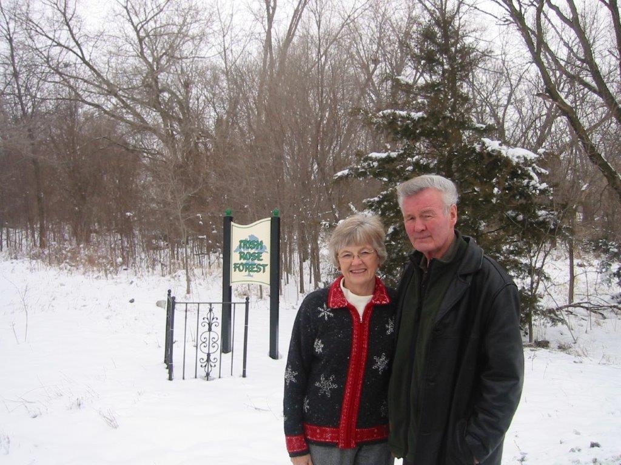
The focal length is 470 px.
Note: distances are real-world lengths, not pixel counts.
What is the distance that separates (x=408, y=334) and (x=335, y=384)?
0.42m

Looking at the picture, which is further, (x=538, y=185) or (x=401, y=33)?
(x=401, y=33)

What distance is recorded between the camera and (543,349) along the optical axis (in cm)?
834

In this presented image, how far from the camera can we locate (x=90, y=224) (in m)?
21.7

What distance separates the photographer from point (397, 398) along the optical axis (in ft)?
6.71

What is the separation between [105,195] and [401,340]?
71.9ft

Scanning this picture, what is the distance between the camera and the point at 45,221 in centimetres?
2347

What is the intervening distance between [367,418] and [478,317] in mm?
741

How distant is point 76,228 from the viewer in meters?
21.9

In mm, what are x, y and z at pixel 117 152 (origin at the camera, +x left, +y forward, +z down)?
(8925, 21641, -3696)

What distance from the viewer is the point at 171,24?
2081 cm

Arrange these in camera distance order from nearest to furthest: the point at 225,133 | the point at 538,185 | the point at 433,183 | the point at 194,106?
the point at 433,183 → the point at 538,185 → the point at 225,133 → the point at 194,106

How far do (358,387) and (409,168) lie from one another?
6585mm

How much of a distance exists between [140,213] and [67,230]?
228 inches

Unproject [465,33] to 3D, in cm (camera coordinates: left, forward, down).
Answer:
(-287, 865, -369)

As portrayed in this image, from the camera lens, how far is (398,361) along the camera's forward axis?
204cm

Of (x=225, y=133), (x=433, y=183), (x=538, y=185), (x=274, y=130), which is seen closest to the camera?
(x=433, y=183)

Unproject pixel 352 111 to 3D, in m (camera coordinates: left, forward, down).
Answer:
(-0.80, 9.02, -2.35)

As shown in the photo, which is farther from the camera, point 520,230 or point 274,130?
point 274,130

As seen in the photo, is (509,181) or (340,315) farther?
(509,181)

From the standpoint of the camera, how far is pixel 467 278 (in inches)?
73.4

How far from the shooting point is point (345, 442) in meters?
2.11

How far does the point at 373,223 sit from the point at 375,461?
1111 mm
